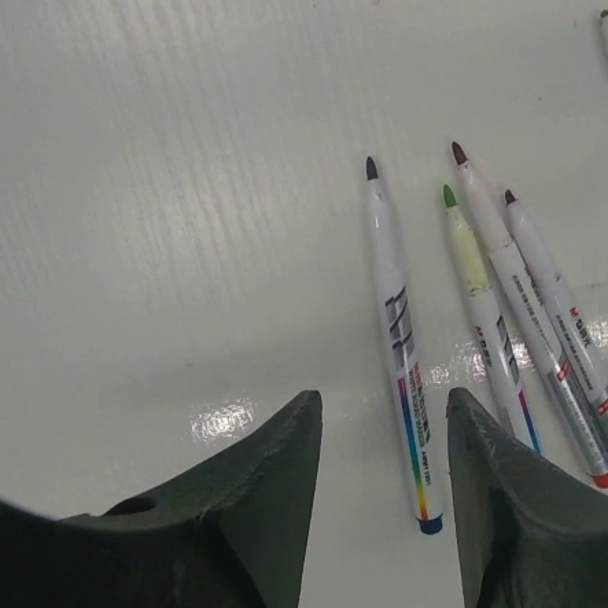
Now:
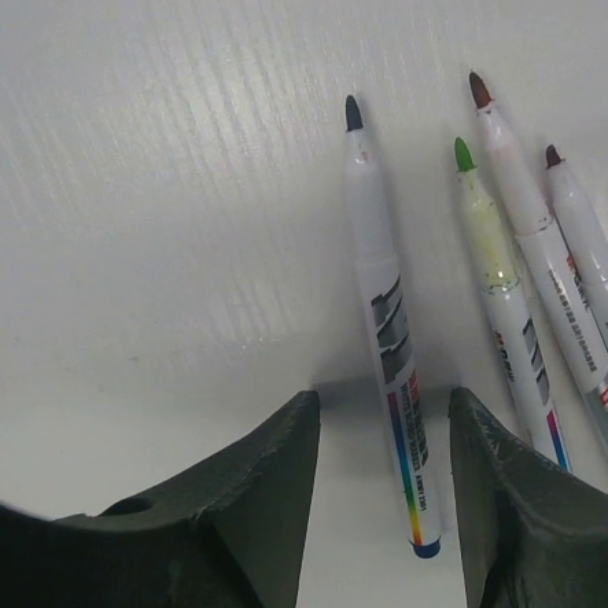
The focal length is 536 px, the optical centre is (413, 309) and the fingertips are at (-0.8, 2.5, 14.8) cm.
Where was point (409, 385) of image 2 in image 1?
[414, 371]
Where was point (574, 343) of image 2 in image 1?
[534, 332]
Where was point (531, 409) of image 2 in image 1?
[506, 389]
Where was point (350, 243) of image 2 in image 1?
[368, 261]
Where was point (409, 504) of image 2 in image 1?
[416, 478]
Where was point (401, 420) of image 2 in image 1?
[409, 401]
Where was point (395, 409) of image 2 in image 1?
[404, 392]
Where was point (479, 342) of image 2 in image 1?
[464, 337]
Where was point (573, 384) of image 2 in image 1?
[535, 370]
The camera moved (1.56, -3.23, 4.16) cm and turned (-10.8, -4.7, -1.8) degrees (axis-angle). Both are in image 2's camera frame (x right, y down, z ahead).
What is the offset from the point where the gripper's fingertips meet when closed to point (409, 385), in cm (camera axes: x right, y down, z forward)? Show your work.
Match in image 1: (414, 371)
Lens distortion: small
Corrected for the turn = (414, 371) rotated by (10.8, 4.7, 1.8) degrees = (458, 270)
Disparity in y = 270 - 385 = -115 px
Pixels from centre = 270 - 309 = -39 px
Depth = (focal length · move down - pixels from centre · move ahead) / disparity = (536 · (-3.23) - (-39) · 4.16) / (-115) = (-1731.28 - (-162.24)) / (-115) = -1569.04 / (-115) = 13.6 cm
Right of the camera = (x - centre x) · depth / focal length = (409 - 413) · 13.6 / 536 = -0.1 cm
Down from the camera = (y - centre y) · depth / focal length = (385 - 309) · 13.6 / 536 = 1.9 cm
Offset = (right, down, depth) - fingertips = (-0.1, 1.9, 13.6) - (-0.8, 2.5, 14.8) = (0.7, -0.6, -1.2) cm
Would closing now pinch that exact spot? maybe
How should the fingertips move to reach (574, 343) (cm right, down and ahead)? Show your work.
Match in image 1: (534, 332)
Lens distortion: small
Corrected for the turn = (534, 332) rotated by (10.8, 4.7, 1.8) degrees = (583, 234)
Disparity in y = 234 - 343 = -109 px
Pixels from centre = 234 - 309 = -75 px
Depth = (focal length · move down - pixels from centre · move ahead) / disparity = (536 · (-3.23) - (-75) · 4.16) / (-109) = (-1731.28 - (-312)) / (-109) = -1419.28 / (-109) = 13.0 cm
Right of the camera = (x - centre x) · depth / focal length = (574 - 413) · 13.0 / 536 = 3.9 cm
Down from the camera = (y - centre y) · depth / focal length = (343 - 309) · 13.0 / 536 = 0.8 cm
Offset = (right, down, depth) - fingertips = (3.9, 0.8, 13.0) - (-0.8, 2.5, 14.8) = (4.7, -1.7, -1.8) cm
Would closing now pinch that exact spot? no
